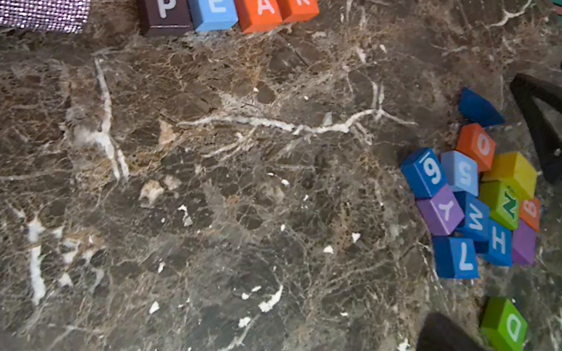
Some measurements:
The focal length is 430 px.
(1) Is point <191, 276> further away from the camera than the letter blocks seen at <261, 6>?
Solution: No
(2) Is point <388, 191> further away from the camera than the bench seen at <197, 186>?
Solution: Yes
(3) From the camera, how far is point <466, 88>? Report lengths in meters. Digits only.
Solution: 0.45
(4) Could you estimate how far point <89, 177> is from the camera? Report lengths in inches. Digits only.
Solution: 9
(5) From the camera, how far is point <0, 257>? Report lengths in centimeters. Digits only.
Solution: 20
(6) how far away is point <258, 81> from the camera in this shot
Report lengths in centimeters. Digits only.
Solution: 31
